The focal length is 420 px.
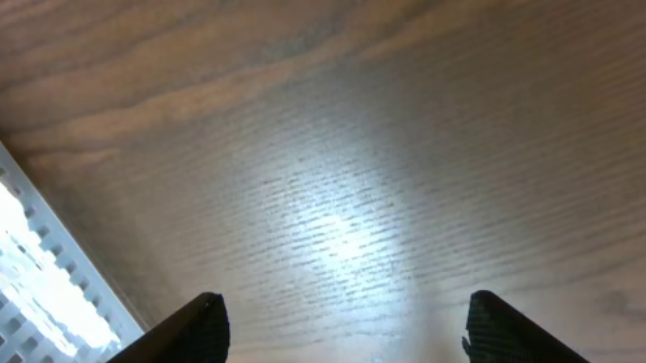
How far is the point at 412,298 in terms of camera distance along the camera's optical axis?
0.27m

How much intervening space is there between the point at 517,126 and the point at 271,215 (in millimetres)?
143

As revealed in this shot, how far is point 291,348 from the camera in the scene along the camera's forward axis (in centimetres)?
29.5

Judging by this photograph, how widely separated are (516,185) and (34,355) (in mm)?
268

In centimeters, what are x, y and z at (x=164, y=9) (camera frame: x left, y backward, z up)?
(7.6, -20.5, 8.3)

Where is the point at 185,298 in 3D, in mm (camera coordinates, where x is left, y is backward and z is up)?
(91, -286, -78)

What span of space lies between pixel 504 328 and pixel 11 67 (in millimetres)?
265

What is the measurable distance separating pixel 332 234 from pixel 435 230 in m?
0.06

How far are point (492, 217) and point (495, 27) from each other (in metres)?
0.10

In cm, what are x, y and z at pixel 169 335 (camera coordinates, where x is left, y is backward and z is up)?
(2.6, -7.2, -2.6)

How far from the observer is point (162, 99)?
0.741 ft

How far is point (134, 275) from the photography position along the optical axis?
28.3 centimetres

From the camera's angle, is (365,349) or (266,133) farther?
(365,349)

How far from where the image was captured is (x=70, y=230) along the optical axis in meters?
0.27

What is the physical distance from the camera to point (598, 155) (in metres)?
0.21

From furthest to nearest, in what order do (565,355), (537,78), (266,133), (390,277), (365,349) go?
(365,349) → (390,277) → (266,133) → (537,78) → (565,355)

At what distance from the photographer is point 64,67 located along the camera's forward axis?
8.82 inches

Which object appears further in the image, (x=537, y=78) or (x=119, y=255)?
(x=119, y=255)

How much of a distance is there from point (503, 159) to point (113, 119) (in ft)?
0.69

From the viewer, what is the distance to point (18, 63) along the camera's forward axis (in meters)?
0.23

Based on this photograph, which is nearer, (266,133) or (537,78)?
(537,78)

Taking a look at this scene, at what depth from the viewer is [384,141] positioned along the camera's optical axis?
22.1cm

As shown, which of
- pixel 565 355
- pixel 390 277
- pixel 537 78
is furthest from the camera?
pixel 390 277
